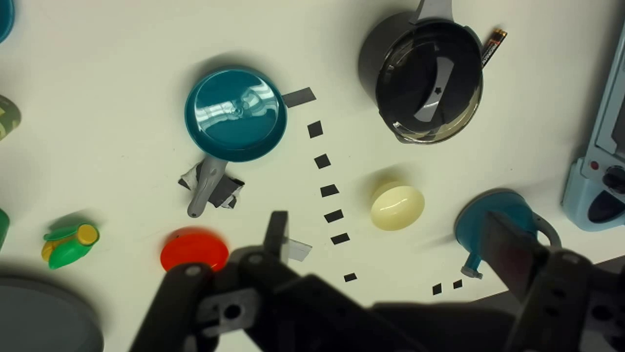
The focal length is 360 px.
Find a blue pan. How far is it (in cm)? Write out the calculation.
Location: (235, 109)
Edge pixels: (187, 101), (241, 161)
Size in the image = √((241 - 187)² + (161 - 101)²) = 81 px
Real size ≈ 9.4 cm
Distance = focal length × real size / size in the image = 360 × 9.4 / 81 = 41.8 cm
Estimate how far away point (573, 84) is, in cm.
49.0
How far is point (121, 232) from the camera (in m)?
0.49
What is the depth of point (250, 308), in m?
0.12
